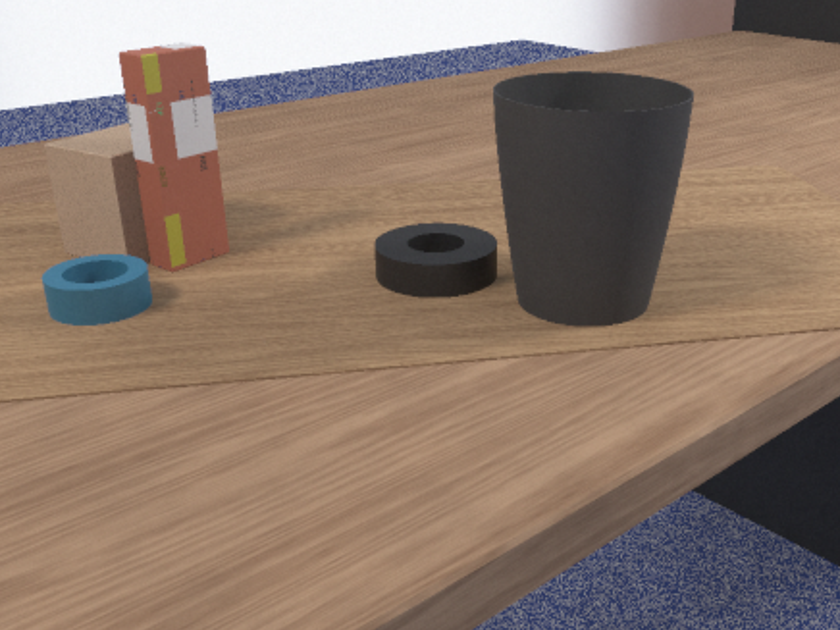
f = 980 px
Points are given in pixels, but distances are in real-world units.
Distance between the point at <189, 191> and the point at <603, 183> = 0.24m
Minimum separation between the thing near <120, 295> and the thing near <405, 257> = 0.12m
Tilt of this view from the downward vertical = 66°
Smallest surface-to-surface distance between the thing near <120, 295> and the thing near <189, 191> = 0.03m
